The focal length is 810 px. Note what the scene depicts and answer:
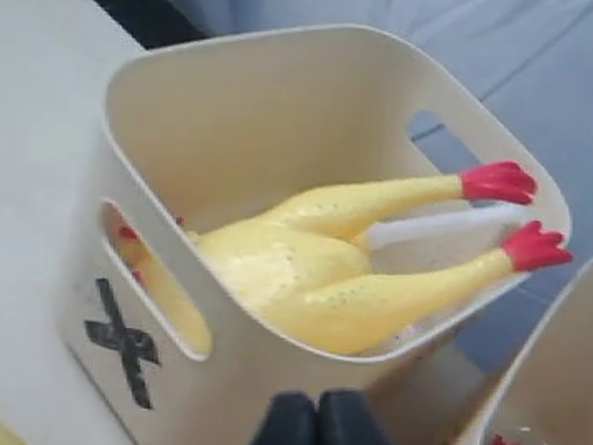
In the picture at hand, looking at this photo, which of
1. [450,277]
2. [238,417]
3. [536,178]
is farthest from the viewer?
[536,178]

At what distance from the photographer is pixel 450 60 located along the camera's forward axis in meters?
0.64

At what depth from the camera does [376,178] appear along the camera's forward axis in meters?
0.55

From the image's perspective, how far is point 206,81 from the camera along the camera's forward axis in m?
0.42

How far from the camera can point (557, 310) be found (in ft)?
1.34

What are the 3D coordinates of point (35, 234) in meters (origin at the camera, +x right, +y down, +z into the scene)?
(-0.147, 0.007, 0.464)

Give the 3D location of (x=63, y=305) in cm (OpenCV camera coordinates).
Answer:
(-11.6, 4.2, 40.9)

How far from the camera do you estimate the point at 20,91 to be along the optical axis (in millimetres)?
537

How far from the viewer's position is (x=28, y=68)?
0.56 meters

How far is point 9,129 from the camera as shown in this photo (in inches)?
20.08

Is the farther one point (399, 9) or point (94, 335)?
point (399, 9)

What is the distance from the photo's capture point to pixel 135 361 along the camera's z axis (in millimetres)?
372

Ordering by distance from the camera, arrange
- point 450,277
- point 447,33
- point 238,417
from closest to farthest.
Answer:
1. point 238,417
2. point 450,277
3. point 447,33

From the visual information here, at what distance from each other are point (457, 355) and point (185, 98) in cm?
26.0

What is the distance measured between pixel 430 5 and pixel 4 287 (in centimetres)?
38.7

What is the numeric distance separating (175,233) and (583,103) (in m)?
0.39

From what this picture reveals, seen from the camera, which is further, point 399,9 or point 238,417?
point 399,9

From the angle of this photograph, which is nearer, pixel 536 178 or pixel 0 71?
pixel 536 178

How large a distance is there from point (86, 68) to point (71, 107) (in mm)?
47

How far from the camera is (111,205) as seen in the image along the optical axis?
1.134 ft

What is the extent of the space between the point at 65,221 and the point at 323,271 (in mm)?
177

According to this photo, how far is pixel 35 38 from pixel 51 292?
0.724 feet

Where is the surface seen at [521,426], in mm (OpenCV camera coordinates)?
(143, 129, 513)
